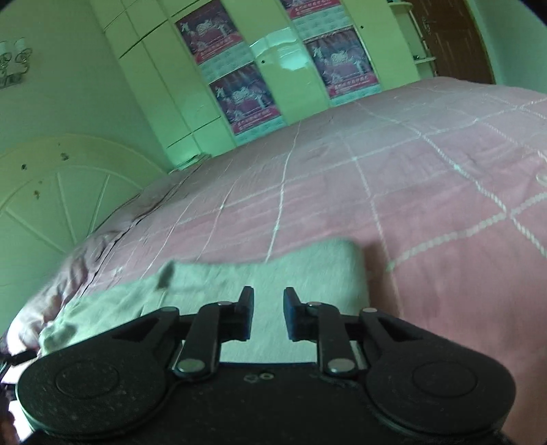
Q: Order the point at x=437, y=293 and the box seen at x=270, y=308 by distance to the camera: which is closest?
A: no box in view
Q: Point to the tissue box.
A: tissue box not visible
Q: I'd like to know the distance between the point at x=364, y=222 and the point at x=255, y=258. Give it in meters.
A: 0.148 metres
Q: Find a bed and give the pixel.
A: x=410, y=177
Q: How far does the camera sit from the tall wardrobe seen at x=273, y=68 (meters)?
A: 1.501 metres
